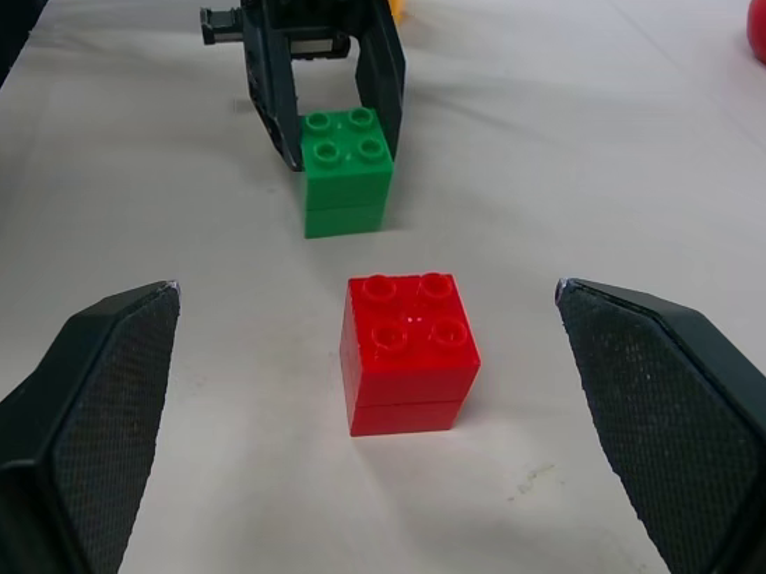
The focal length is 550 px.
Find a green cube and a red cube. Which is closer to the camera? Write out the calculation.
Green cube: at (347, 158), depth ≈ 19.8 cm
Red cube: at (410, 356), depth ≈ 14.0 cm
Comparison: 14.0 < 19.8
Answer: red cube
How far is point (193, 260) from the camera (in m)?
0.21
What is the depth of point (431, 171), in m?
0.25
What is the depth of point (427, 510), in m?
0.15
